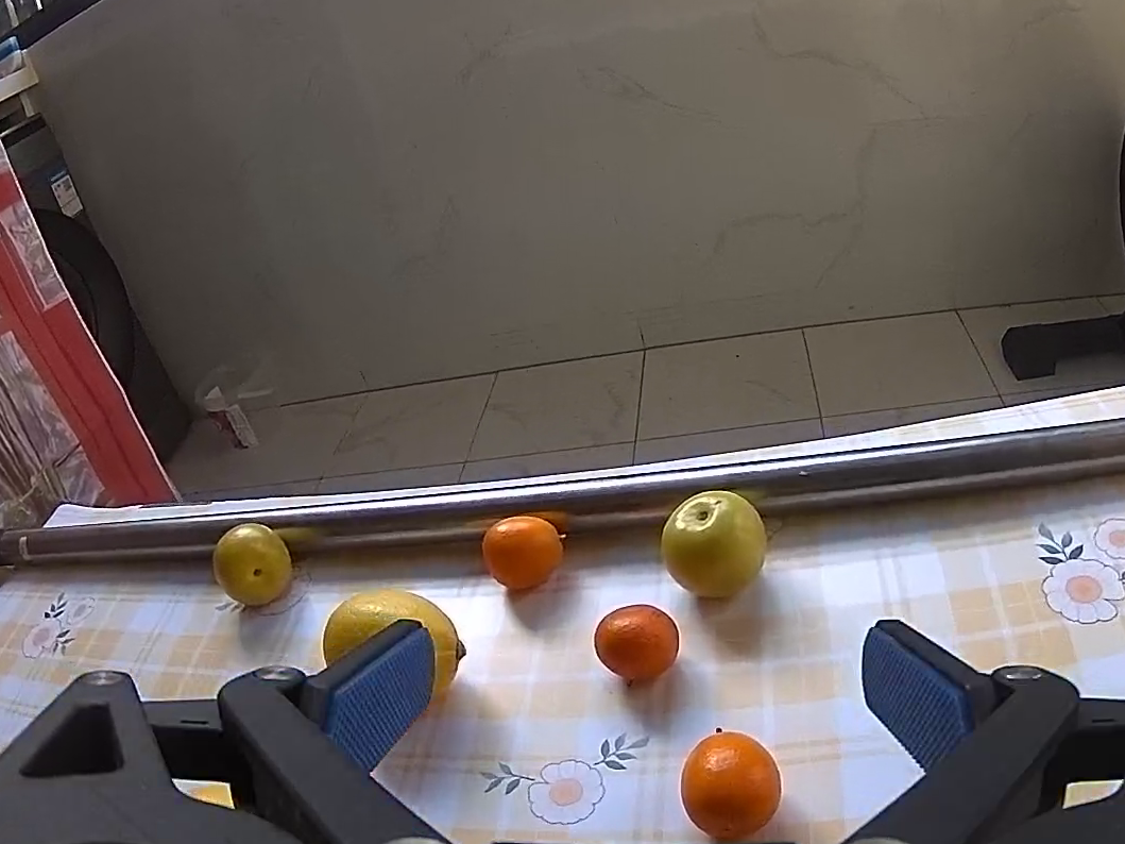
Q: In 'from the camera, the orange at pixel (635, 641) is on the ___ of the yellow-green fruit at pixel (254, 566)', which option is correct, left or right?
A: Right
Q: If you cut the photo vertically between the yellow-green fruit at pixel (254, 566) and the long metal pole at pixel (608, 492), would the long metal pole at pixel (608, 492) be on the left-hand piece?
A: No
